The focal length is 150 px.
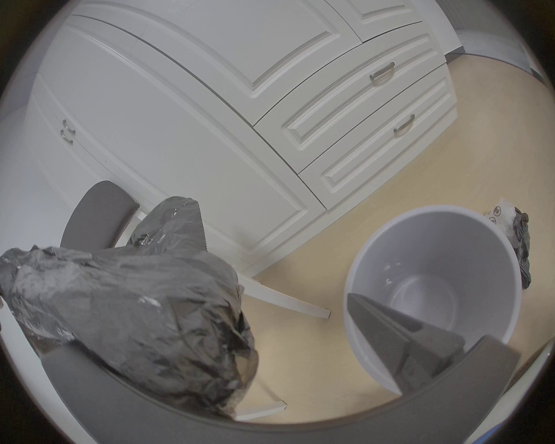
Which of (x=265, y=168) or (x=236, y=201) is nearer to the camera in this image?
(x=265, y=168)

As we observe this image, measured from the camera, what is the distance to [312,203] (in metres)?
0.500

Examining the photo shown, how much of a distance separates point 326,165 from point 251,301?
0.649 m

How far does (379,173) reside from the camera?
45.8cm

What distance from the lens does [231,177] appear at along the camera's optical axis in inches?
16.29

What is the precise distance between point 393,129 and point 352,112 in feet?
0.549

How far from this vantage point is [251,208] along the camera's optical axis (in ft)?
1.592

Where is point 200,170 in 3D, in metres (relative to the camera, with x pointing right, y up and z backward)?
(-0.219, 0.149, -0.386)

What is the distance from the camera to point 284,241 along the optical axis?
59.6 cm

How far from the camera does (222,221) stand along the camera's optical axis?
503mm

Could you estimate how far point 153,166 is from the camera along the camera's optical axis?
0.350m

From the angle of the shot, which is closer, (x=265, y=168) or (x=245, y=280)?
(x=245, y=280)

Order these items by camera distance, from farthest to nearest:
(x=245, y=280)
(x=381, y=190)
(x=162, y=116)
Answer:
(x=381, y=190), (x=162, y=116), (x=245, y=280)

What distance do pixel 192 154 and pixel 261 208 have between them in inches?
10.44

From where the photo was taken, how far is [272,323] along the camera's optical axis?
503mm

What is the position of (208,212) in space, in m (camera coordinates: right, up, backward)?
(-0.229, 0.035, -0.472)

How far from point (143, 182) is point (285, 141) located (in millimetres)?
460

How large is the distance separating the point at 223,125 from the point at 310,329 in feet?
2.057

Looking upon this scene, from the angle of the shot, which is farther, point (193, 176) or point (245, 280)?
point (193, 176)

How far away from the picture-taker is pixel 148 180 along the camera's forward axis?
371 mm

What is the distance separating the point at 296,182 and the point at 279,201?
0.082 m

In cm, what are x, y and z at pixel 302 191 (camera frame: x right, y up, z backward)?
(8.3, 10.0, -46.7)

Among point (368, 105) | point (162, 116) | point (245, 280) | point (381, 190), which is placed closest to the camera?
point (245, 280)
